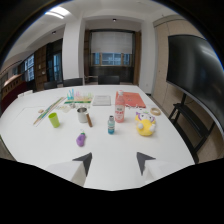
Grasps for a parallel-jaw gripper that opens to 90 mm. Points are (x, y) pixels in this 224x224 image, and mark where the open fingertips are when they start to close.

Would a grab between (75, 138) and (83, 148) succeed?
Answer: Yes

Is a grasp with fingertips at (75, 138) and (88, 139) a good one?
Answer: Yes

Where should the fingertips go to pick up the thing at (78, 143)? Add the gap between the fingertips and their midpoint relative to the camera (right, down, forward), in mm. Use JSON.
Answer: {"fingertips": [[74, 140], [87, 141]], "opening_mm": 76, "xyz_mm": [-172, 159, 443]}

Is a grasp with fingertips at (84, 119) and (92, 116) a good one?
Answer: Yes

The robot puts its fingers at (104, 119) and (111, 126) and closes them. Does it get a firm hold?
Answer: No

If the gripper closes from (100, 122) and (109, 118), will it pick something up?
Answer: No

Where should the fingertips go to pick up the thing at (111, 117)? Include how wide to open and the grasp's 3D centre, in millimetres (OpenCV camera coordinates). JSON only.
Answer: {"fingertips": [[106, 121], [116, 121]], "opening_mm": 56, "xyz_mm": [-3, 49, 468]}

